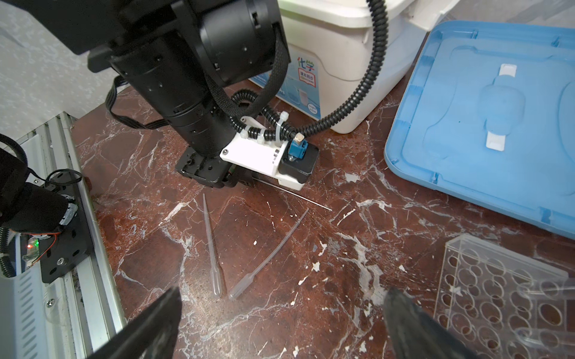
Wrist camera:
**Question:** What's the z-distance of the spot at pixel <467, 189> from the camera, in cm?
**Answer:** Approximately 24.6 cm.

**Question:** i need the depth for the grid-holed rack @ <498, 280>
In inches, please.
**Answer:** Approximately 7.8 in.

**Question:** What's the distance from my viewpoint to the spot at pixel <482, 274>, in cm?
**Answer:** Maybe 20.3 cm.

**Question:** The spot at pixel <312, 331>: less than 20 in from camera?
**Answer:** Yes

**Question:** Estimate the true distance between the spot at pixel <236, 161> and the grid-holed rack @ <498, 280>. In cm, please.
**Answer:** The distance is about 28.1 cm.

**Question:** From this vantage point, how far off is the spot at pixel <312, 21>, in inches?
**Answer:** Approximately 8.1 in.

